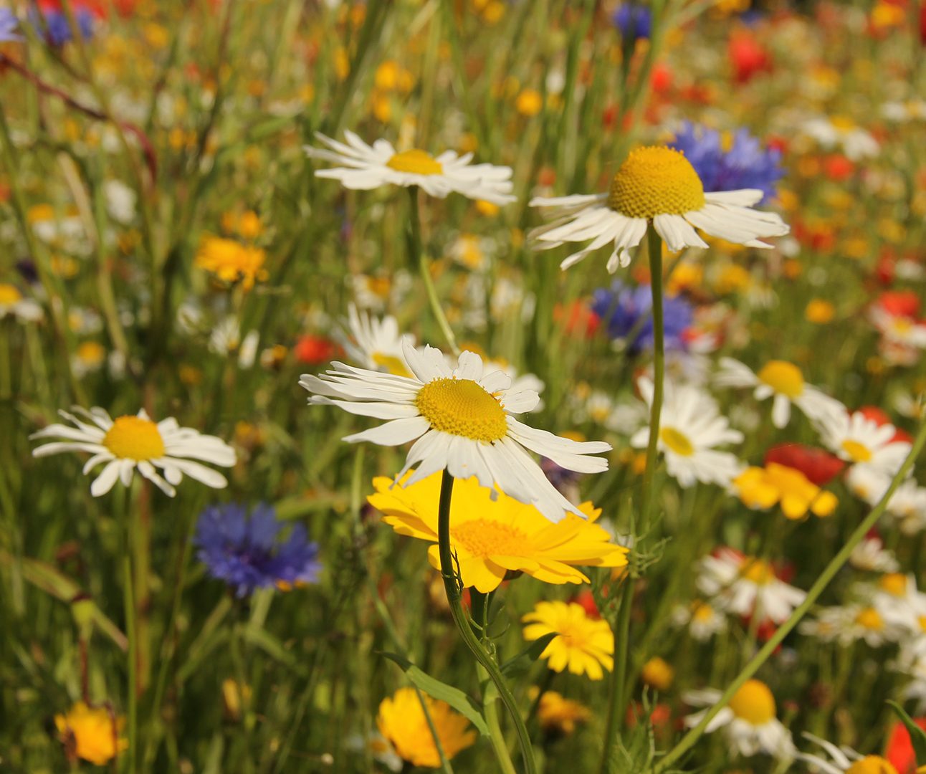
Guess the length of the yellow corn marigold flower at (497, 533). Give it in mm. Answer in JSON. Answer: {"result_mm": 40}
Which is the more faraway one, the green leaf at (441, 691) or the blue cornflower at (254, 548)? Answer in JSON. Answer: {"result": "blue cornflower"}
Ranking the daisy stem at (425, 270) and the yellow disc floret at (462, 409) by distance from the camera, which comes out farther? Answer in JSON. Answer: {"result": "daisy stem"}
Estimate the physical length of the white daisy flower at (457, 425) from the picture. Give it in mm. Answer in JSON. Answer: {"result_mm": 43}
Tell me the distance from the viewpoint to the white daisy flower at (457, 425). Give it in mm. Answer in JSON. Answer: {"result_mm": 184}
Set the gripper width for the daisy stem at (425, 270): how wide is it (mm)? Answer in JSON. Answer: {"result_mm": 2}
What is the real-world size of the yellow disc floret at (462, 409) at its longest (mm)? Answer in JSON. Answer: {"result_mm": 13}
